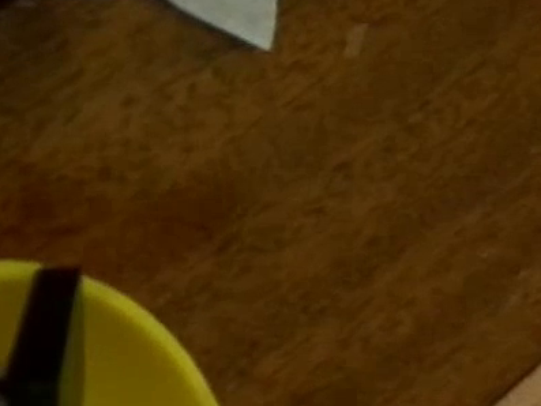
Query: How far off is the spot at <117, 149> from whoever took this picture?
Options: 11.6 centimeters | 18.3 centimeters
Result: 18.3 centimeters
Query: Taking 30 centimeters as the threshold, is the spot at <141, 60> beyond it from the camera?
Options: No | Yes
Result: No
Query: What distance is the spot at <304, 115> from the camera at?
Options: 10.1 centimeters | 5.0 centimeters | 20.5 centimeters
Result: 20.5 centimeters
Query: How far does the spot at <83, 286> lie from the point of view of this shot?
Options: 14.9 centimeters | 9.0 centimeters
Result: 14.9 centimeters
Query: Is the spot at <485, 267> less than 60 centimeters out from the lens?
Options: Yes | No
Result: Yes
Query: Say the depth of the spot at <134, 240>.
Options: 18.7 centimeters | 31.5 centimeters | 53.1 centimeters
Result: 18.7 centimeters
